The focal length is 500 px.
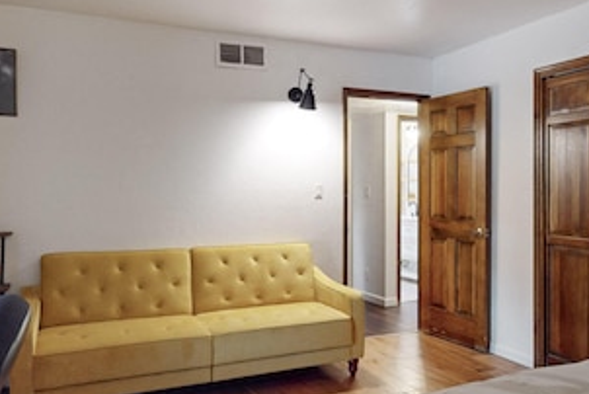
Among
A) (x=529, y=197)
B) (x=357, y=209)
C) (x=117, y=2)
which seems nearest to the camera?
(x=117, y=2)

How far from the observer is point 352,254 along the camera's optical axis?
6.03 meters

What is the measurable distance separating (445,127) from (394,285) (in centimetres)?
203

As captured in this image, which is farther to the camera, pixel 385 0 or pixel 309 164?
pixel 309 164

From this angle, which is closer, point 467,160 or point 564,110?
point 564,110

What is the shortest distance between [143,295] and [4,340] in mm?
2391

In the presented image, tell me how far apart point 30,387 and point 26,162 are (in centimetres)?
143

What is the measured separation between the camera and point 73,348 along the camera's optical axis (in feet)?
8.59

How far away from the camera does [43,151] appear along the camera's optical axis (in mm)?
3202

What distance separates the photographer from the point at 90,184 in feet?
11.0

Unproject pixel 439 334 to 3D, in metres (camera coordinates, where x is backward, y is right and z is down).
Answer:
(-4.44, 1.24, 1.19)

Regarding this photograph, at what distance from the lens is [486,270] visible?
4032mm

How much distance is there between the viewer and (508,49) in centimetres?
393

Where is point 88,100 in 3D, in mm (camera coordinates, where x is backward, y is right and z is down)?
(-3327, -1432, -668)

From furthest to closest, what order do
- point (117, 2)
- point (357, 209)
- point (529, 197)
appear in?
1. point (357, 209)
2. point (529, 197)
3. point (117, 2)

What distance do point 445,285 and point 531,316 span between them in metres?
0.77

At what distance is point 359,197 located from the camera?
595cm

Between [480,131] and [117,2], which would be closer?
[117,2]

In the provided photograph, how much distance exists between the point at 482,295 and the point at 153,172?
2723 mm

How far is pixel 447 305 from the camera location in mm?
4369

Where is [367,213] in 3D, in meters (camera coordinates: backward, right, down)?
(-5.85, 0.82, 0.19)

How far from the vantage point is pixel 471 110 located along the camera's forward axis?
13.6 ft

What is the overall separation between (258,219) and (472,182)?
176 centimetres
